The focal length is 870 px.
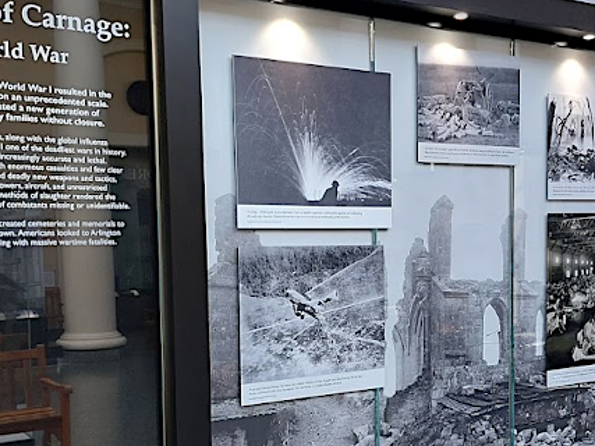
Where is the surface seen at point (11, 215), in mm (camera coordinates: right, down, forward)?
(-759, -16, 2388)

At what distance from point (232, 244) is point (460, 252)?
95cm

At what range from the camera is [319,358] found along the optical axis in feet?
9.68

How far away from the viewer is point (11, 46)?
242cm

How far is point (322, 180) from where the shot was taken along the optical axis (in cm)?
295

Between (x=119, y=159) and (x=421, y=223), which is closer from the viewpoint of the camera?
(x=119, y=159)

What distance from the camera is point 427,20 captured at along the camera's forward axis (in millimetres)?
3176

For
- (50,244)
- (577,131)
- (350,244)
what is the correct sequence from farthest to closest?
1. (577,131)
2. (350,244)
3. (50,244)

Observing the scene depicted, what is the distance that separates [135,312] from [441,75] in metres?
1.44

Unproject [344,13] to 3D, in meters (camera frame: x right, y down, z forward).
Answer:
(0.17, -0.71, 3.04)

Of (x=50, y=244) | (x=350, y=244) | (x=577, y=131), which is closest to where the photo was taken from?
(x=50, y=244)

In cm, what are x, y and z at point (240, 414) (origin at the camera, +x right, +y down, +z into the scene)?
(-18, 62, 279)

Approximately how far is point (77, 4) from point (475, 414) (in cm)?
203

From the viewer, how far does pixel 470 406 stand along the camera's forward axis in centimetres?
329

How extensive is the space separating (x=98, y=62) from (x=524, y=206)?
1.76m

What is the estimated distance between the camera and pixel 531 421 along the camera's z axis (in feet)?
11.3

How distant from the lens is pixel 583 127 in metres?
3.61

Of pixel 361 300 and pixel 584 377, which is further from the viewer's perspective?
pixel 584 377

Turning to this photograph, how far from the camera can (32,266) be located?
241 cm

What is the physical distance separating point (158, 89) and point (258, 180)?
17.3 inches

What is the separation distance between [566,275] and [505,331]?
1.33ft

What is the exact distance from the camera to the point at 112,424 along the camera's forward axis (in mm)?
2535

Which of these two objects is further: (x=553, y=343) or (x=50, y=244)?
(x=553, y=343)
